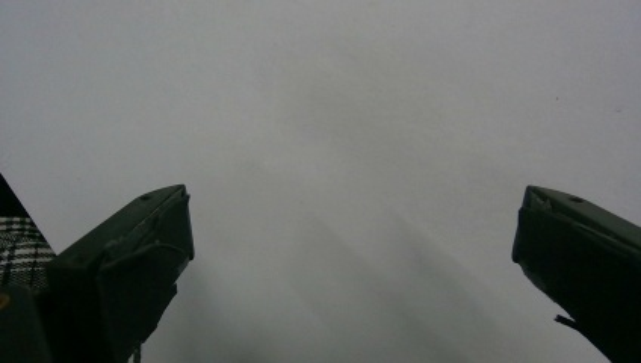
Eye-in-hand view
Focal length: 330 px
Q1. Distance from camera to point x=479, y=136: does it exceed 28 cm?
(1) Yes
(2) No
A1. 2

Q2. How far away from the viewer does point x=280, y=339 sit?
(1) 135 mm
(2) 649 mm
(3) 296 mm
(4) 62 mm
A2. 1

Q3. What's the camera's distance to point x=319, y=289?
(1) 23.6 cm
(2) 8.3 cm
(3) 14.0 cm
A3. 3

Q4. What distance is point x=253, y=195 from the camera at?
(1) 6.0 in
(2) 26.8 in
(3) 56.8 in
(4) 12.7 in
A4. 1

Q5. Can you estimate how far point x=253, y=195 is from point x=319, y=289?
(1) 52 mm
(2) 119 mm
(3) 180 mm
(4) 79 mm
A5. 1

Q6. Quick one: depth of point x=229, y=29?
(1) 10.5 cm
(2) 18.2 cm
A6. 2

